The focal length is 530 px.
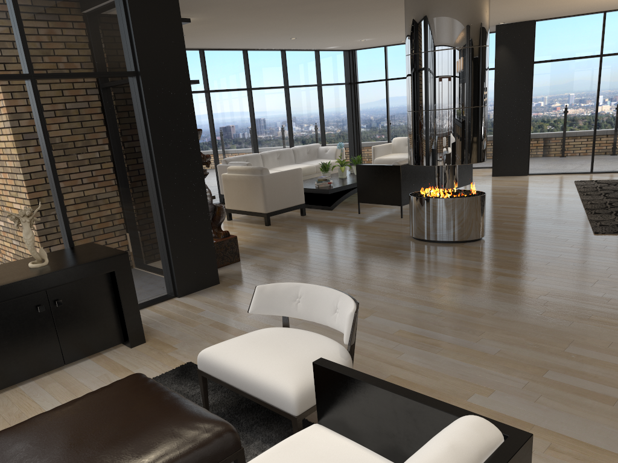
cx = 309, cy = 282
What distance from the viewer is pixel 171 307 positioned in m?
4.89

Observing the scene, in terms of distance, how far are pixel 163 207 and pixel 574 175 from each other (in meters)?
8.08

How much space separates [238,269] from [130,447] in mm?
3910

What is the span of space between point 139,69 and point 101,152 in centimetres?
77

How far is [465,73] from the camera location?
5.53 m

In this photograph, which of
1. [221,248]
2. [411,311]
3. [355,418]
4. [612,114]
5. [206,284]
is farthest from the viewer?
[612,114]

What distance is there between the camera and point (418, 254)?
5839mm

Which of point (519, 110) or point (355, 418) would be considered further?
point (519, 110)

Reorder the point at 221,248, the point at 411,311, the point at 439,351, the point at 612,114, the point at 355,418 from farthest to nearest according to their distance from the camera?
the point at 612,114
the point at 221,248
the point at 411,311
the point at 439,351
the point at 355,418

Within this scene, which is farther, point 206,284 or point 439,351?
point 206,284

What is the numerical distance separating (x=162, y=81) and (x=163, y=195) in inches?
38.8

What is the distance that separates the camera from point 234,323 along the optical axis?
440 cm

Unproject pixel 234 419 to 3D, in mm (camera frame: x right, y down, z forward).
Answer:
(-419, 774, 2998)

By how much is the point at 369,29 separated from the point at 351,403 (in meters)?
8.32

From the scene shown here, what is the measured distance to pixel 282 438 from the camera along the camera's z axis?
280cm

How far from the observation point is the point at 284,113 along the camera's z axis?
11.0 meters

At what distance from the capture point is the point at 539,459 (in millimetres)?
2489

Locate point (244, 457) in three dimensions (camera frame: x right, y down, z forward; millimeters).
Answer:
(-275, 740, 2255)

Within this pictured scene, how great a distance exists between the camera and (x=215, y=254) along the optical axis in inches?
233

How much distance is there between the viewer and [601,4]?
323 inches

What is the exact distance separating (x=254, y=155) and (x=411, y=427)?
905 centimetres

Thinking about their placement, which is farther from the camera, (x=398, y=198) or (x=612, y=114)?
(x=612, y=114)

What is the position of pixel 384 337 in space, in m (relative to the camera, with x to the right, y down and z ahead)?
(0.55, 0.40, 3.90)
